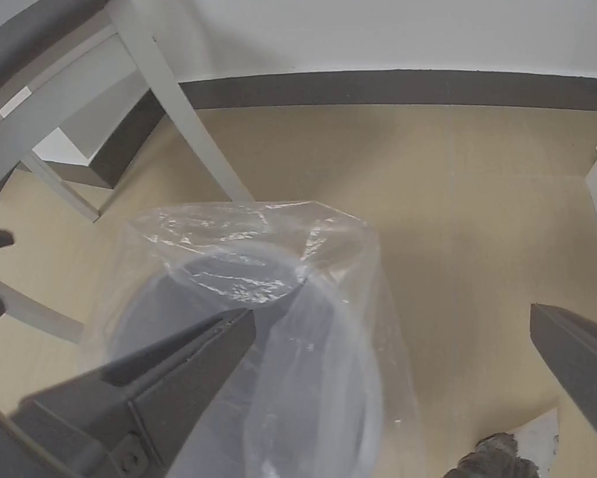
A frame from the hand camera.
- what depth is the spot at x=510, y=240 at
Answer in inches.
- Approximately 16 inches.
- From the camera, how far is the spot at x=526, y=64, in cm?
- Estimated at 40 centimeters.
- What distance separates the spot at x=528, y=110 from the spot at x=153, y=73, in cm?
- They're about 68 centimeters apart.
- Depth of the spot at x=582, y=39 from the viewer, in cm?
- 30 centimeters, roughly.
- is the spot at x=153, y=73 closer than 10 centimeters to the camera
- nope
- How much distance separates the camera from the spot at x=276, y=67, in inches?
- Looks like 24 inches.
